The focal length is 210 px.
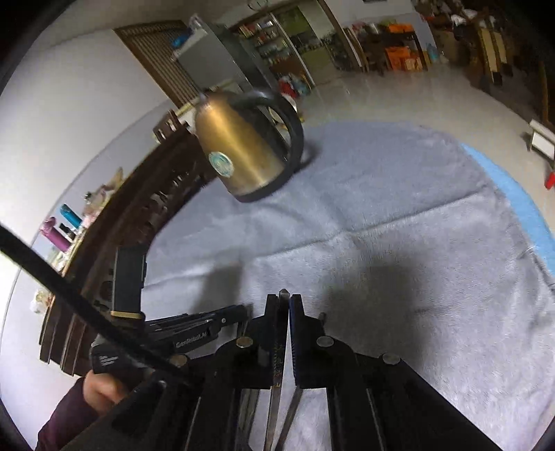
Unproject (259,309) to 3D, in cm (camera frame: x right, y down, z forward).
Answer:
(-2.7, 7.8, 24.9)

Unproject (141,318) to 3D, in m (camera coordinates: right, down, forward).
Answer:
(-0.102, 0.054, 0.125)

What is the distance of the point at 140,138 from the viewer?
1450 mm

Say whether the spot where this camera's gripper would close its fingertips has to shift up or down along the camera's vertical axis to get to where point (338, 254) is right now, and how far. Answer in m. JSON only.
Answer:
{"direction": "up", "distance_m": 0.026}

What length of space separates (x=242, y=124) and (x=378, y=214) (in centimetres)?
25.2

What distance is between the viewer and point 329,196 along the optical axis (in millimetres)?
307

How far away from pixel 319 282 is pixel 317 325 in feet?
0.478

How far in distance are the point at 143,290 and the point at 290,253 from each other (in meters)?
0.387

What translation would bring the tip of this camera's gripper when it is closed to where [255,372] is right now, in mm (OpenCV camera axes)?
(-10, 9, -63)

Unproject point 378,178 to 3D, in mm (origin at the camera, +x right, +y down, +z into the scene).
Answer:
(143, -98, 281)

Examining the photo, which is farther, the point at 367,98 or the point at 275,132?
the point at 367,98

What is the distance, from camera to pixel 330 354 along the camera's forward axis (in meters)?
0.070

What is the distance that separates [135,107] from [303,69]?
10.851 ft

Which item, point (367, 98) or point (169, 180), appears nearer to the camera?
point (169, 180)

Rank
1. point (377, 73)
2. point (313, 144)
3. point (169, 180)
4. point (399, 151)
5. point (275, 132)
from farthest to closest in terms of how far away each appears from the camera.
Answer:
point (377, 73) → point (169, 180) → point (313, 144) → point (275, 132) → point (399, 151)

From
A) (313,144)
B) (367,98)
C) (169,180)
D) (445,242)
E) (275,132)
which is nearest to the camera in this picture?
(445,242)

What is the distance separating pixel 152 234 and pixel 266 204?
0.446 metres

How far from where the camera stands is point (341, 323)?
7.56 inches

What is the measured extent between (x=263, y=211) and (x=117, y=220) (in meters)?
0.461

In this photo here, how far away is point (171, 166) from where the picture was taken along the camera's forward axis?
26.79 inches

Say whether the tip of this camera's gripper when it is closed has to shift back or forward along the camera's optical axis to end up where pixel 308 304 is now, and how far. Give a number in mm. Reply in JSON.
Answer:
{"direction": "forward", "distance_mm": 93}

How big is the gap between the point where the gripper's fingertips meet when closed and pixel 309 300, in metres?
0.103

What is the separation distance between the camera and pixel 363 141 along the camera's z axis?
35.4 centimetres

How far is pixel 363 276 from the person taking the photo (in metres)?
0.210

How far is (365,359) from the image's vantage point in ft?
0.220

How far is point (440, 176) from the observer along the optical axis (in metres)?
0.224

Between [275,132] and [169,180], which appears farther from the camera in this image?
[169,180]
